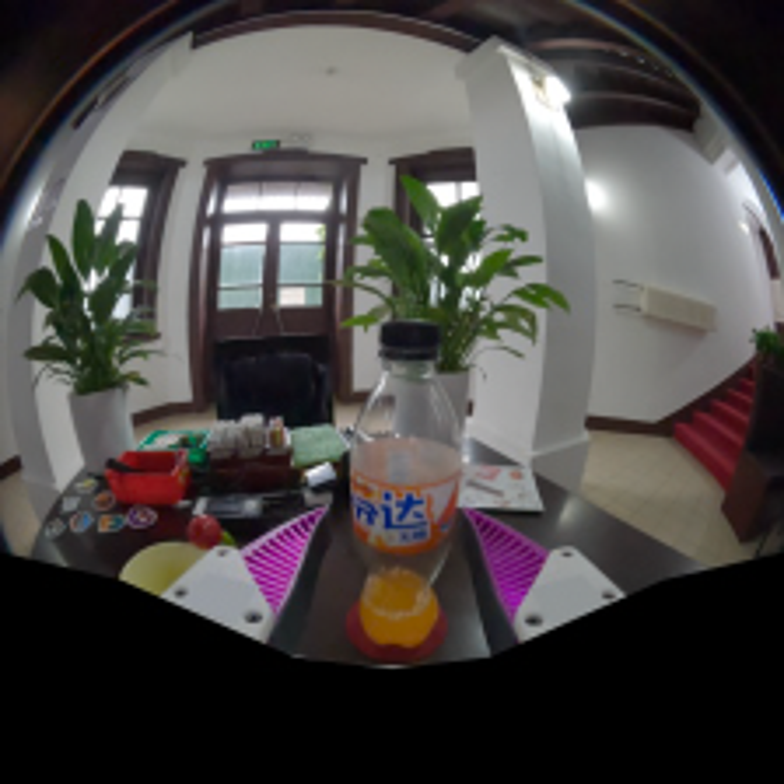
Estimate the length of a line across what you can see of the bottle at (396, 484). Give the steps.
Actual size ≈ 4.6 cm
Edges: (351, 484), (456, 484)
Apparent size = 456 − 351 = 105 px
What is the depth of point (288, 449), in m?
0.476
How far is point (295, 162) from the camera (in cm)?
265.6
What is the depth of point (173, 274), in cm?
258.6
